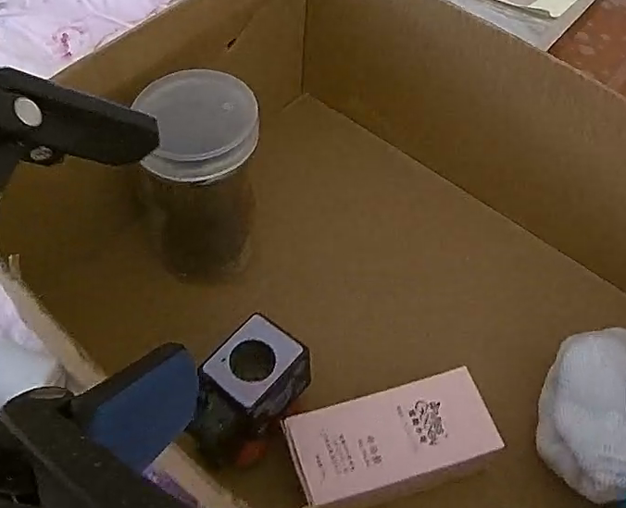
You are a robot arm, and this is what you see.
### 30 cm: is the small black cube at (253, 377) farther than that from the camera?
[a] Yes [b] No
[b]

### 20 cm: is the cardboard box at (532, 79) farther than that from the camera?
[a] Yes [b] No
[a]

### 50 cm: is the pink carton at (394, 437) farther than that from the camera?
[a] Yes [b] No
[b]

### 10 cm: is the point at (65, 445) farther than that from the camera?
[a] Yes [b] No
[b]

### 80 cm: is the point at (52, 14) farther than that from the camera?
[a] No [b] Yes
[a]

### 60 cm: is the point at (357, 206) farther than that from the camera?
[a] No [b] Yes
[a]

